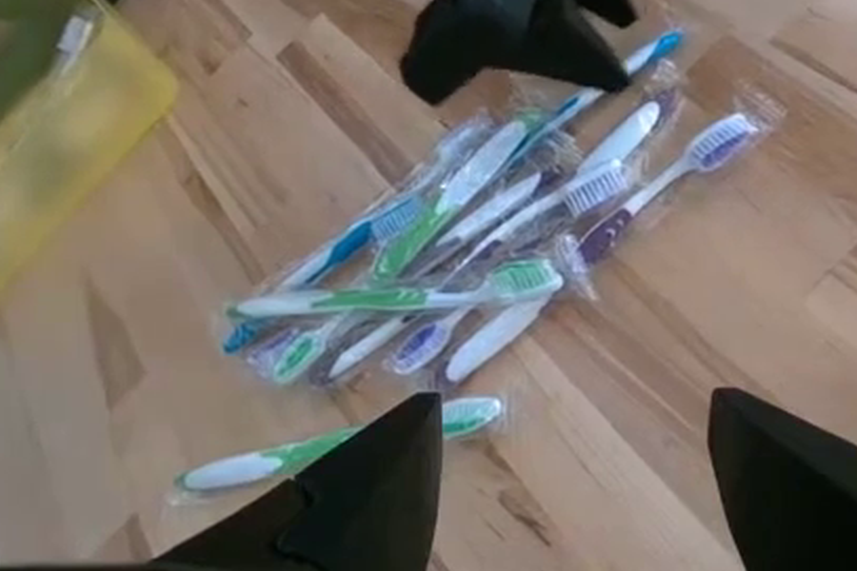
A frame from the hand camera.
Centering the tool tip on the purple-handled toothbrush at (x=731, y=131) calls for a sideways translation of 0.081 m to the right.
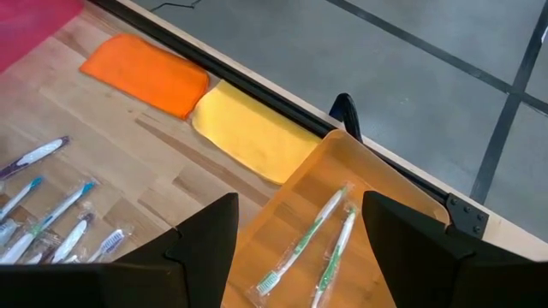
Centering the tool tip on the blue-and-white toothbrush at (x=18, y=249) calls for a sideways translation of 0.336 m to the left.
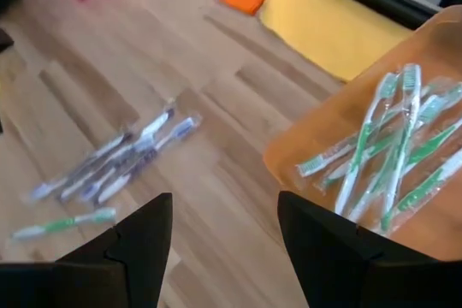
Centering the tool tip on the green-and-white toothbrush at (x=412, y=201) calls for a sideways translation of 0.213 m to the right.
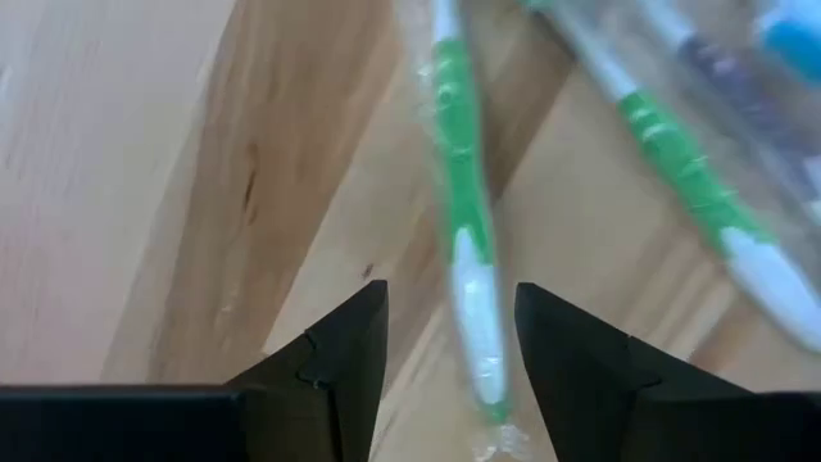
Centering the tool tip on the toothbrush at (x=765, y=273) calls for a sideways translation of 0.107 m to the right.
